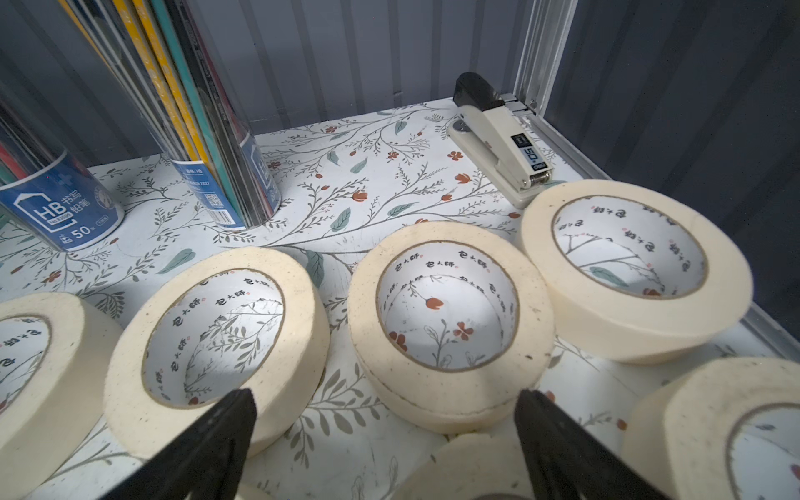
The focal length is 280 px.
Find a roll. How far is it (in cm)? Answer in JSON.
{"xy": [451, 313], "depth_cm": 19.6}
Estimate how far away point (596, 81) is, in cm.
30.6
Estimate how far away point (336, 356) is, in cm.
18.6
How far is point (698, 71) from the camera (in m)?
0.214
